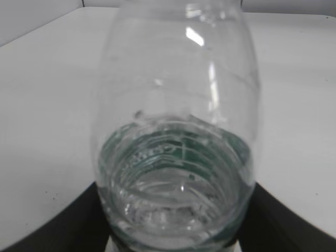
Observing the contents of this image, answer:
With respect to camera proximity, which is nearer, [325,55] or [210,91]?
[210,91]

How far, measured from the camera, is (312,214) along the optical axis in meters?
0.18

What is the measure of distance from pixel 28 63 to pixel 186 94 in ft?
0.86

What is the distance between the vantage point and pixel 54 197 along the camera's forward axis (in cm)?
19.7

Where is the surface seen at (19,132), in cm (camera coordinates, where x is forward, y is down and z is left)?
(26.3, 1.5, 15.0)

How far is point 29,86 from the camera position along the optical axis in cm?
34.1

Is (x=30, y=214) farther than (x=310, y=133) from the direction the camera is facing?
No

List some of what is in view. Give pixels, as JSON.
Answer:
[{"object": "bottle", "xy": [175, 132]}]

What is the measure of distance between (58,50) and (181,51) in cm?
21.1

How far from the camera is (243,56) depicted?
0.40 m

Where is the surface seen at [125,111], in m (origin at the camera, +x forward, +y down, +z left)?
(0.286, -0.007, 0.047)

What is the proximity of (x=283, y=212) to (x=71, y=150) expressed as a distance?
0.653 ft

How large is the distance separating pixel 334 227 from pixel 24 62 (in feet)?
1.43

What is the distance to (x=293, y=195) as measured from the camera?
7.54 inches

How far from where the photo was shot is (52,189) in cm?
20.3

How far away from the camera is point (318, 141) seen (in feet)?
0.78

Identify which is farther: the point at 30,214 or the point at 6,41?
the point at 6,41

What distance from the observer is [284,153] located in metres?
0.23
